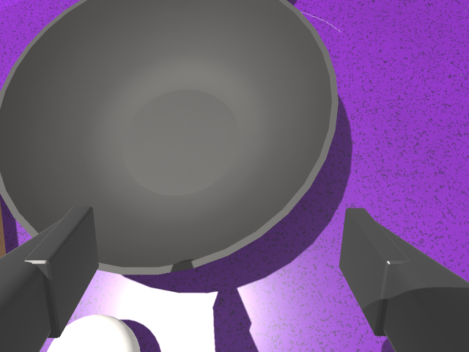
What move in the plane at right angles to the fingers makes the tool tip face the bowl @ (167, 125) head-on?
Left by 0.03 m, up by 0.01 m.

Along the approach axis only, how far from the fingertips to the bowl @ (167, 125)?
0.14 m.

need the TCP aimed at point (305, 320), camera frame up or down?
Down.

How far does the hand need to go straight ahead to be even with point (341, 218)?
0.09 m.

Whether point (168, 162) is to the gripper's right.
No.

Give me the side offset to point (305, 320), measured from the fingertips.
Right by 0.04 m.

